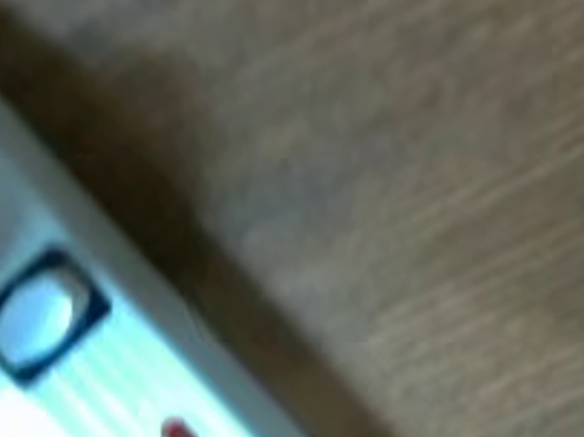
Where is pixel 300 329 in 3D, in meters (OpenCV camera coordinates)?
(0.002, 0.020, 0.167)

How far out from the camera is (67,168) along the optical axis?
0.176 meters

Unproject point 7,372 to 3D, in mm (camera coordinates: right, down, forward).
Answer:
(-47, 26, 157)

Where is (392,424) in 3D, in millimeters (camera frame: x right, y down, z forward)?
(18, 37, 164)

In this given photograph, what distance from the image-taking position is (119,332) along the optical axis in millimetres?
157

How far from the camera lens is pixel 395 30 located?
0.155 meters

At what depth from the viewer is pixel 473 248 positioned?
156 mm

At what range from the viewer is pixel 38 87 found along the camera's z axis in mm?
176

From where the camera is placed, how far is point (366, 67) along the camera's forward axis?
6.20 inches

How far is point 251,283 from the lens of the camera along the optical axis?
169mm

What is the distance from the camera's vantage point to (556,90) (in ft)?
0.489

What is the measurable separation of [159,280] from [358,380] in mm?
40

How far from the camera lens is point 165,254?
0.172 m
